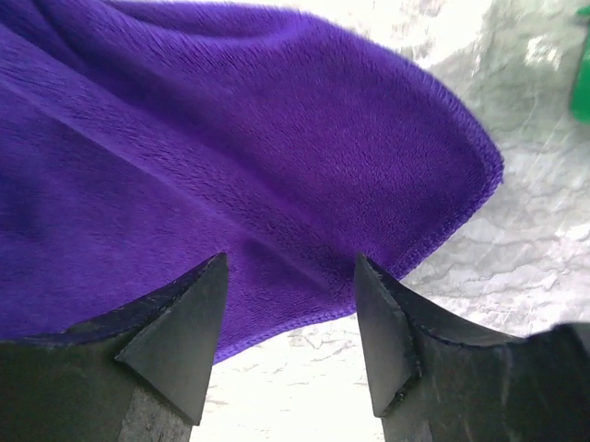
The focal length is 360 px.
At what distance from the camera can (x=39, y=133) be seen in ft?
0.497

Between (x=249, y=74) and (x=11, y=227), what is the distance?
13.1 cm

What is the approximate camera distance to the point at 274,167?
0.150 metres

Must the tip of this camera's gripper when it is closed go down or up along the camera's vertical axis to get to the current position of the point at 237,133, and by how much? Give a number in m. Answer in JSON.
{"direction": "up", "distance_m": 0.053}

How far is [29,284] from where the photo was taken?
0.566 ft

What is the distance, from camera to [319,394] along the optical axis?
0.193 meters

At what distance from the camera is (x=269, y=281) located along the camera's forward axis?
16.9cm

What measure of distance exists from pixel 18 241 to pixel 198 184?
0.095m

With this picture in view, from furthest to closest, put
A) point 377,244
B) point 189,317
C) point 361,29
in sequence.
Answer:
point 377,244 > point 361,29 > point 189,317

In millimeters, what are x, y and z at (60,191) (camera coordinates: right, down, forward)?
(-107, -12, 158)

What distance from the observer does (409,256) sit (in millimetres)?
156

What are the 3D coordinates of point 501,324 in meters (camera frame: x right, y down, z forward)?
(0.096, 0.051, 0.174)

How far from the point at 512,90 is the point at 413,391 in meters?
0.124

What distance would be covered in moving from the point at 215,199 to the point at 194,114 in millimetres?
35

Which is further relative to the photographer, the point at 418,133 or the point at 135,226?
the point at 135,226

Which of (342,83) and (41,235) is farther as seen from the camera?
(41,235)

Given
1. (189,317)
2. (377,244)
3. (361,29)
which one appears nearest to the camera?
(189,317)

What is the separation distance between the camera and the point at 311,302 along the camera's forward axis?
0.559 feet

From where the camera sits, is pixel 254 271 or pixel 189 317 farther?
pixel 254 271

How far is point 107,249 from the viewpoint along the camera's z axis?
16.6 centimetres

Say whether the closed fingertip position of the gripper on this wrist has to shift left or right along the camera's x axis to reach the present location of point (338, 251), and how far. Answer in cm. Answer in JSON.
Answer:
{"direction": "right", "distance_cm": 2.1}

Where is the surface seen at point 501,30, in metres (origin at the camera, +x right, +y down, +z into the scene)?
(0.073, -0.070, 0.132)

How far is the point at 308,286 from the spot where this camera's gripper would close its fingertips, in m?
0.024

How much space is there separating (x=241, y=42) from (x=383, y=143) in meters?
0.066

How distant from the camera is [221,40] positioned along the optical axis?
0.436 ft

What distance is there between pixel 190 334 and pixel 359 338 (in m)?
0.104

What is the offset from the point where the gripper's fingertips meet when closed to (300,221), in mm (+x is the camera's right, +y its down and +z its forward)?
(5, -17, 6)
